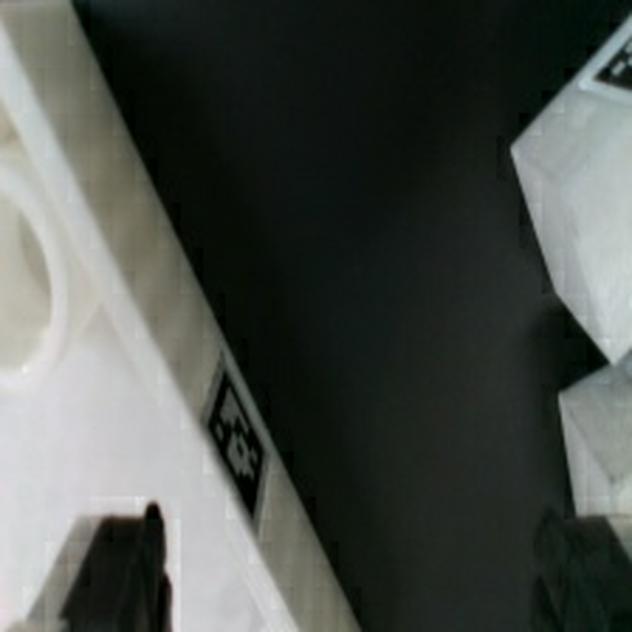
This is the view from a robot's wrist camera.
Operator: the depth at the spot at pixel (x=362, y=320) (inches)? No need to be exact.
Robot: 5 inches
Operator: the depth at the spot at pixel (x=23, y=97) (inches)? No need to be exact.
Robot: 4 inches
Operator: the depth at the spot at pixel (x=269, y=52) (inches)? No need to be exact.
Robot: 5 inches
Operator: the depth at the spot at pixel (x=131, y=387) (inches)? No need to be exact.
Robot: 6 inches
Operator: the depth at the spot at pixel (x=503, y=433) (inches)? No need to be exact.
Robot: 6 inches
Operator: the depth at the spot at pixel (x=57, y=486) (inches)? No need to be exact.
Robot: 6 inches
